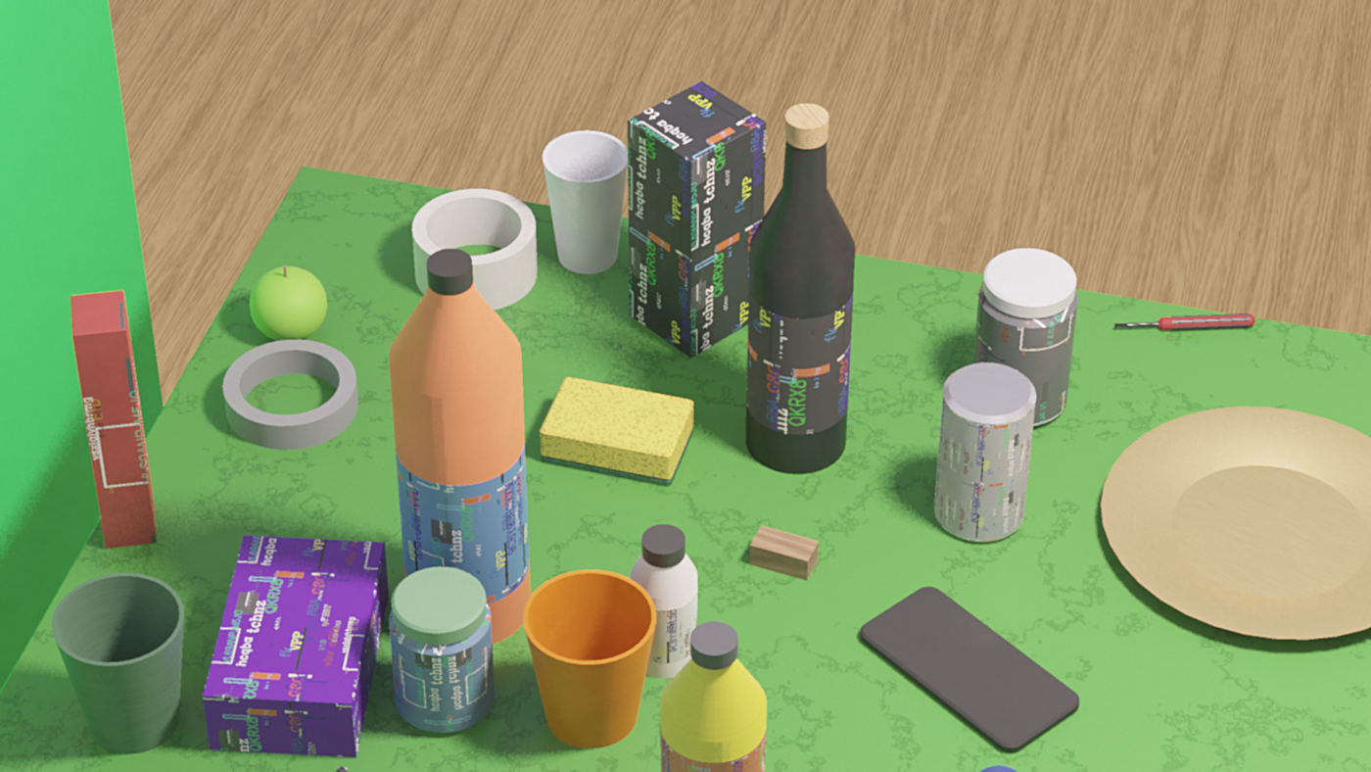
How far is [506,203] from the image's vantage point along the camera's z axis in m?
2.561

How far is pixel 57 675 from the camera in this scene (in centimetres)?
223.0

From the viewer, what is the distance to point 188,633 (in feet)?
7.421

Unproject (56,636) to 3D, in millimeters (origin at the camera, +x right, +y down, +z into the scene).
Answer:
(-416, 165, 2120)

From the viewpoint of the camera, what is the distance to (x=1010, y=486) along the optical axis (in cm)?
230.1

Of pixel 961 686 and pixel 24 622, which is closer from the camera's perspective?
pixel 961 686

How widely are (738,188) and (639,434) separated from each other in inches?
8.07

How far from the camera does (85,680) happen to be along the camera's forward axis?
2120mm

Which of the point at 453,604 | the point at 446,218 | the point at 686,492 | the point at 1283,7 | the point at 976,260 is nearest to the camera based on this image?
the point at 453,604

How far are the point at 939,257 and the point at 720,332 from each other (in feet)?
5.397

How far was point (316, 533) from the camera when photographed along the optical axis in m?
2.340

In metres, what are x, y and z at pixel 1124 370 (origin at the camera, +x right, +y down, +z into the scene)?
(0.340, -0.012, 2.482)

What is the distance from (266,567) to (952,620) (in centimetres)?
48.2

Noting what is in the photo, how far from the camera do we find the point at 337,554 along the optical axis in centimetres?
224.5

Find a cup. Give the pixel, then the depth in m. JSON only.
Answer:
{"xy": [587, 198], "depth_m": 2.510}

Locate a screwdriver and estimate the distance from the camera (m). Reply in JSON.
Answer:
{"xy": [1199, 322], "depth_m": 2.513}

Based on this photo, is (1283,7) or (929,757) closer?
(929,757)

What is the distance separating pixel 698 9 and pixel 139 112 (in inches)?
31.47

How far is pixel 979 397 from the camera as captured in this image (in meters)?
2.271
